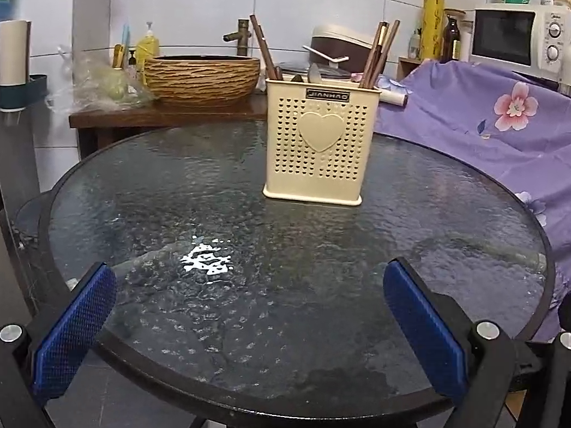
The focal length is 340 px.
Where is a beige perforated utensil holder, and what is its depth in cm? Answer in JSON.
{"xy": [319, 127], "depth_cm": 40.1}
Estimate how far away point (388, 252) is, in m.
0.332
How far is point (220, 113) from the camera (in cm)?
92.6
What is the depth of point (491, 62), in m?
0.934
